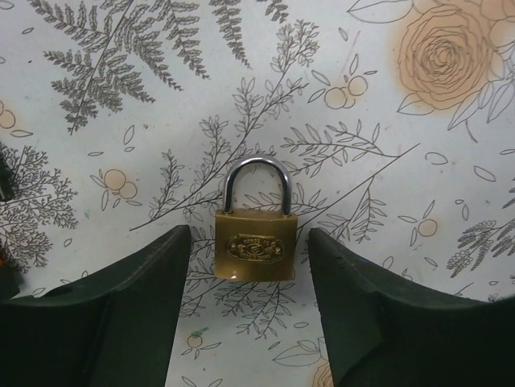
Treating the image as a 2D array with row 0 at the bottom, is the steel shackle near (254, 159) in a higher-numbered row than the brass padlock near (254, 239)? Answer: yes
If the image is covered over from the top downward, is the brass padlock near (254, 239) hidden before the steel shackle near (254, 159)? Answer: no
